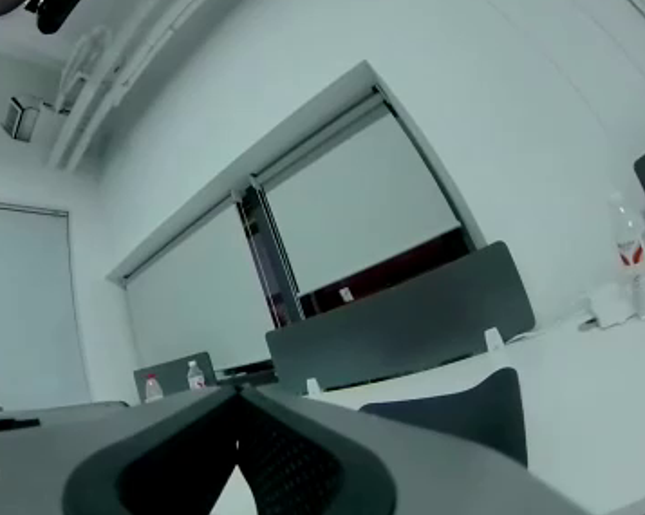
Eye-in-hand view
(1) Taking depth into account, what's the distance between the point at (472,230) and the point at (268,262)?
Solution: 0.83m.
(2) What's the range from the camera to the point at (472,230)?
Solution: 0.89m.
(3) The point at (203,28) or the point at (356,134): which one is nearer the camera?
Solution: The point at (356,134).
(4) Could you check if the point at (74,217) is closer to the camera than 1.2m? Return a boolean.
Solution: False
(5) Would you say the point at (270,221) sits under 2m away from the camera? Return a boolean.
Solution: True
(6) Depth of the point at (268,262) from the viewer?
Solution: 1.26m.
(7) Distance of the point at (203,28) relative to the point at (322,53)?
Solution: 1.05m.
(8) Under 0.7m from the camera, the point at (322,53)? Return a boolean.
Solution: False
